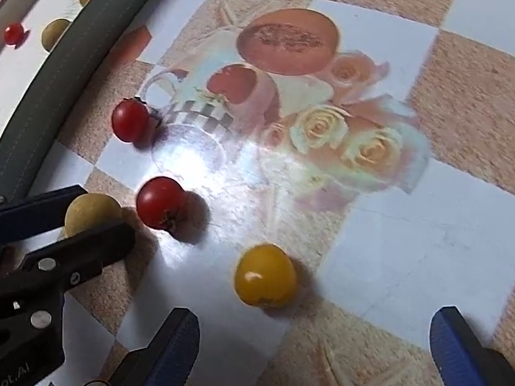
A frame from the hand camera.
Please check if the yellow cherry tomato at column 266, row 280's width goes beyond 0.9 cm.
Yes.
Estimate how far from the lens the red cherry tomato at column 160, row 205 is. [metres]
0.138 m.
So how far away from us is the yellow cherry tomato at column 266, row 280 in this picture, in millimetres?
121 mm.
